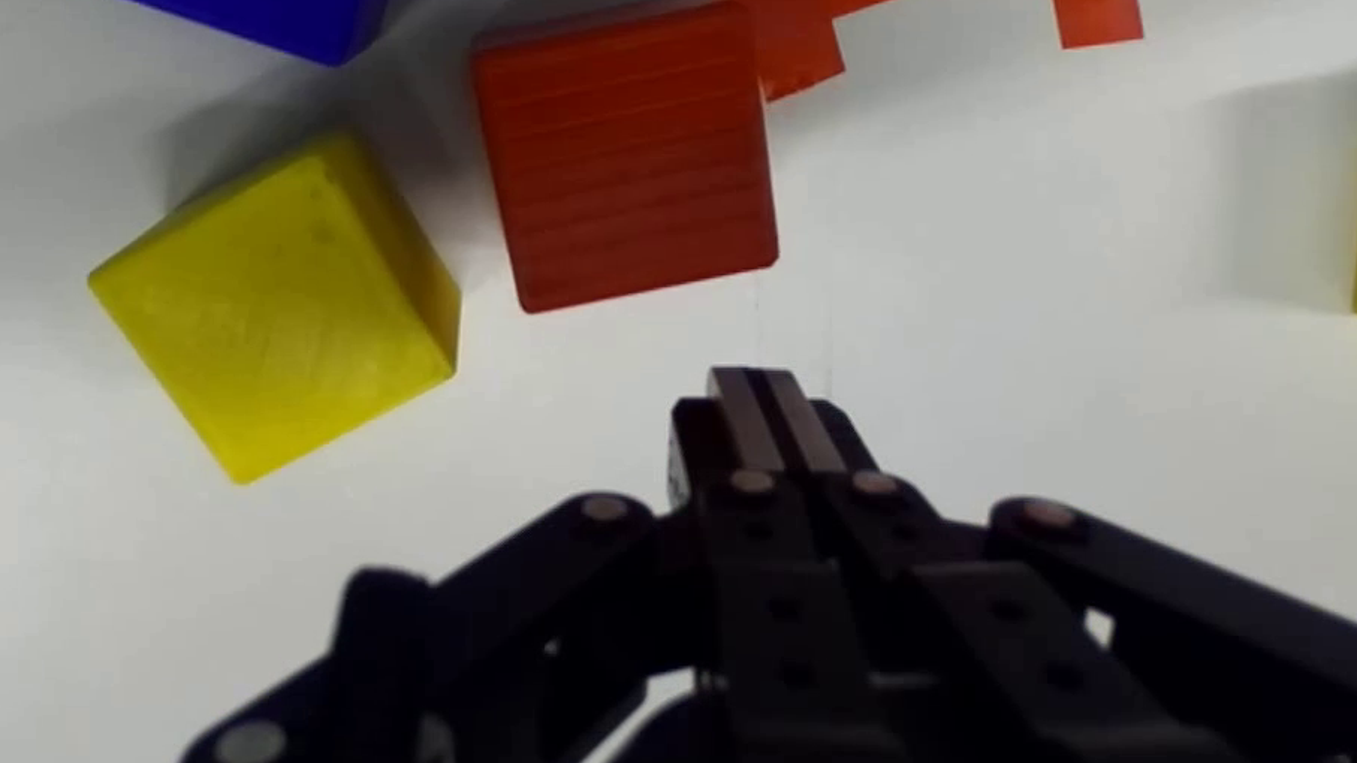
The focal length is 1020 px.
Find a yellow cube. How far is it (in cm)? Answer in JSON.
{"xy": [279, 299], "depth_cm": 18.5}
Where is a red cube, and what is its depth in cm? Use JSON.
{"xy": [618, 90], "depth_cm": 17.8}
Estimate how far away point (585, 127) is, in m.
0.180
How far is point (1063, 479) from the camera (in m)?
0.264
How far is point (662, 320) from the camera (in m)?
0.245
